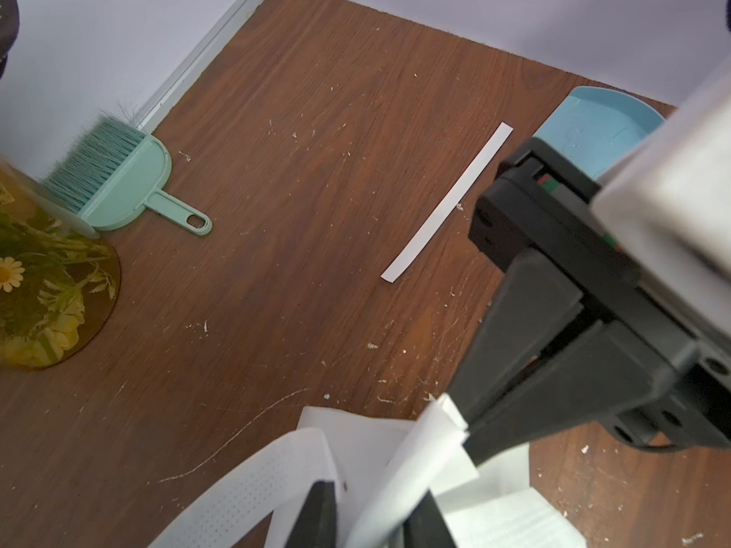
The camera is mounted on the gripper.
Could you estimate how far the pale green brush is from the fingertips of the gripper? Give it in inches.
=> Distance is 17.2in.
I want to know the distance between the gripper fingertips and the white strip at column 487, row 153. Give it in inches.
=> 15.1in away.
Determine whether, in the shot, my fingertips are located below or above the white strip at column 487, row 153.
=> The fingertips appear below the white strip at column 487, row 153 in the shot.
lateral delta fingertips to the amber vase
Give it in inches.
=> Maybe 10.4in left.
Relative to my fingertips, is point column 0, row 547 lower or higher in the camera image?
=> Point column 0, row 547 is lower in the camera image.
